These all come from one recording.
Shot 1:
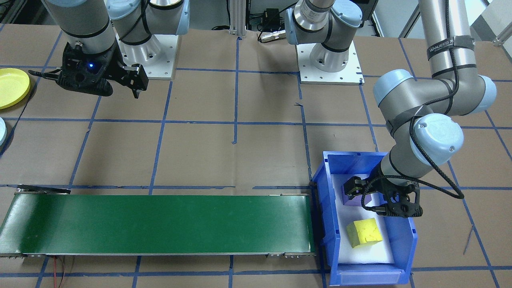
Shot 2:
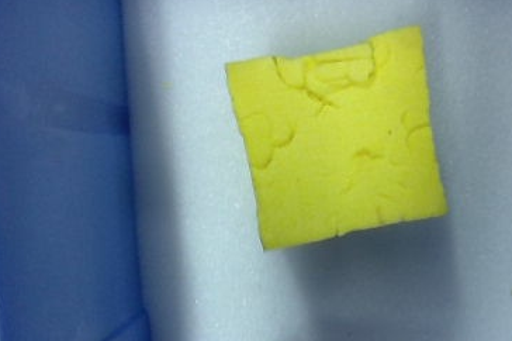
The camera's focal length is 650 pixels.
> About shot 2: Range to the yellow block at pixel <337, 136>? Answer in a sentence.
The scene depth at the yellow block at pixel <337, 136> is 21.0 cm.
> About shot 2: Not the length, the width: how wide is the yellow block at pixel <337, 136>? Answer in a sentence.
A grasp on the yellow block at pixel <337, 136> requires a jaw opening of about 6.0 cm.
